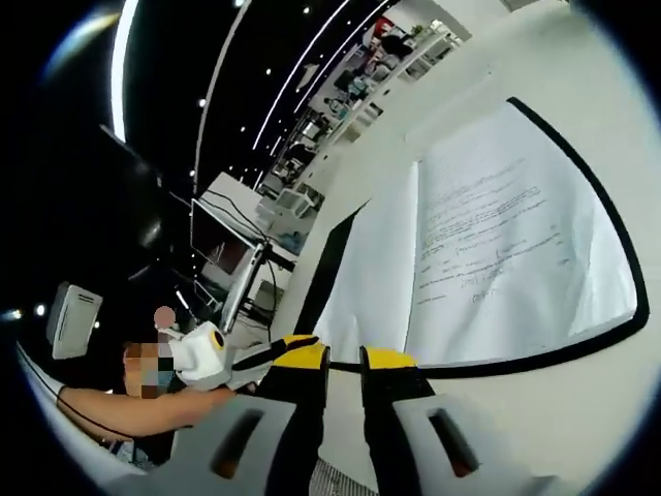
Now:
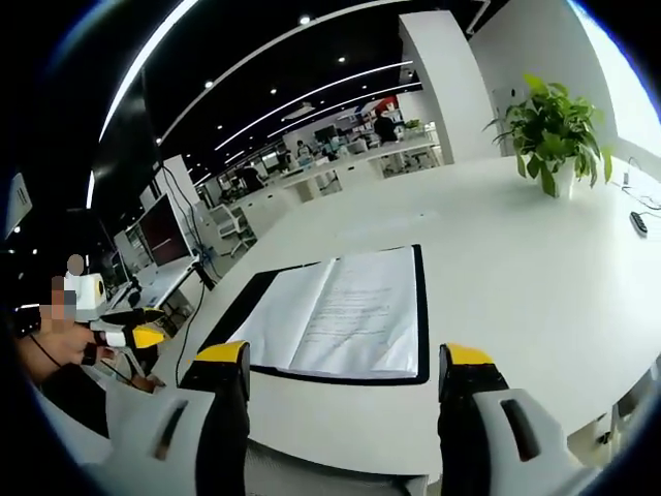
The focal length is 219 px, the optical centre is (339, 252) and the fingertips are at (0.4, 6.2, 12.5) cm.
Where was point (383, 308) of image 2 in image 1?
[531, 193]
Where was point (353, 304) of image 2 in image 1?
[477, 206]
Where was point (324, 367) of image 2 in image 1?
[470, 349]
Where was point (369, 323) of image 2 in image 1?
[522, 230]
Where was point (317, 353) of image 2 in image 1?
[449, 323]
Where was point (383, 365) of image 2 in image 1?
[590, 314]
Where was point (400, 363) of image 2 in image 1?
[615, 299]
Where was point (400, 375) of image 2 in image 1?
[613, 325]
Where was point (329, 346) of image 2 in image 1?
[468, 301]
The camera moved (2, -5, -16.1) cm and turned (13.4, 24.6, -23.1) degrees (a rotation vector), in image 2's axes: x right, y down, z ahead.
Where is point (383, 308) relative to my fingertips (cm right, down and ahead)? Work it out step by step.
In image 1: (531, 193)
Lens distortion: too large to triangulate
Depth ≈ 33.4 cm
Right of the camera ≈ 7.0 cm
Down from the camera ≈ 8.8 cm
Offset = (right, down, depth) − fingertips = (7.0, 8.8, 33.4) − (0.4, 6.2, 12.5) = (6.6, 2.6, 20.9) cm
Would closing now pinch that exact spot? no
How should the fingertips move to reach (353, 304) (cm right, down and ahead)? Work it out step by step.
In image 1: (477, 206)
Lens distortion: too large to triangulate
Depth ≈ 36.9 cm
Right of the camera ≈ 2.5 cm
Down from the camera ≈ 8.9 cm
Offset = (right, down, depth) − fingertips = (2.5, 8.9, 36.9) − (0.4, 6.2, 12.5) = (2.1, 2.7, 24.4) cm
Would closing now pinch that exact spot? no
